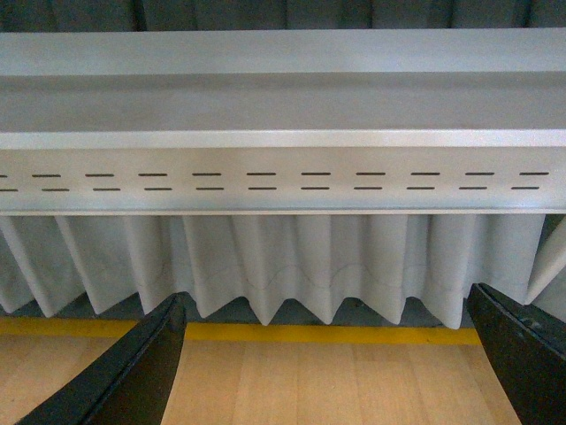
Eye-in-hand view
point (533, 270) depth value (cm)	72.7
farther target (point (169, 316), point (319, 336))	point (319, 336)
point (358, 351) camera distance (cm)	74.2
depth reading for point (42, 286) (cm)	76.3
point (550, 268) distance from viewpoint (cm)	69.6
point (353, 331) camera range (cm)	75.9
